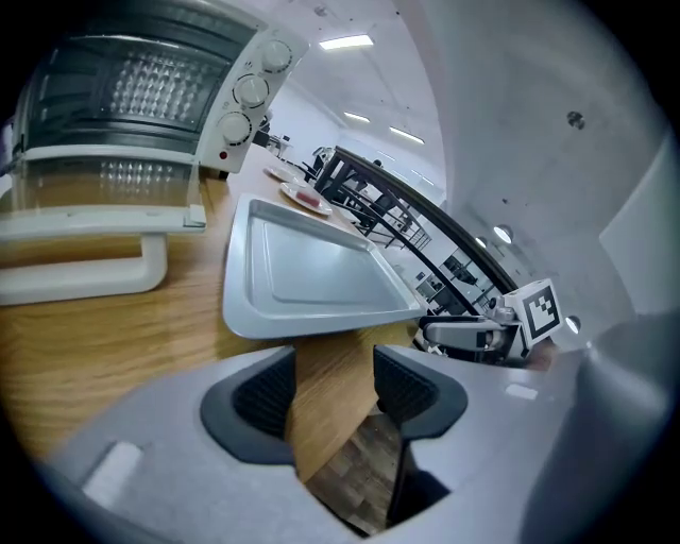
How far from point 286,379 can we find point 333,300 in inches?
4.29

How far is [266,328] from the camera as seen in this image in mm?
96

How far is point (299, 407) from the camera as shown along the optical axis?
0.285 feet

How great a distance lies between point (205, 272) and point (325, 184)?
1.252 metres

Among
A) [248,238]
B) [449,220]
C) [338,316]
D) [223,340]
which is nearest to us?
[223,340]

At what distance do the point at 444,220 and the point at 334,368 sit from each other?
0.845 meters

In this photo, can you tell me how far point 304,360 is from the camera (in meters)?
0.116

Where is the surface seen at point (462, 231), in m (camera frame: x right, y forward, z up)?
(0.600, 0.655, 0.192)

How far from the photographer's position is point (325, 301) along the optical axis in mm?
184

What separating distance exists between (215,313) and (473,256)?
924mm

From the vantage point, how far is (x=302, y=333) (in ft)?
0.362

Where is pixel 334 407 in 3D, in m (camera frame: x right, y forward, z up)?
(-0.003, 0.099, -0.103)

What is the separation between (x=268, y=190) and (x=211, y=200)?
0.162 m

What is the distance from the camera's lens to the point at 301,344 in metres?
0.126

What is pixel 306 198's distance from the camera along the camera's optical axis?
0.386 meters

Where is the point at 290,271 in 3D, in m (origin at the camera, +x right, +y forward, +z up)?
(-0.056, 0.182, -0.001)

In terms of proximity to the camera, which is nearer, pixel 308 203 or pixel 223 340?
pixel 223 340

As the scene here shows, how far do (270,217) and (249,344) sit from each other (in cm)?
20.0

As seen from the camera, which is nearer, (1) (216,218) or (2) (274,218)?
(1) (216,218)

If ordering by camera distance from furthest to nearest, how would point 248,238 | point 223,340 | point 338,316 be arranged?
point 248,238 > point 338,316 > point 223,340

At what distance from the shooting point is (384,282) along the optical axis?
31.4cm

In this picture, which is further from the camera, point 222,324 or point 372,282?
point 372,282

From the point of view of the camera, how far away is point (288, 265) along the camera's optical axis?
0.188 m
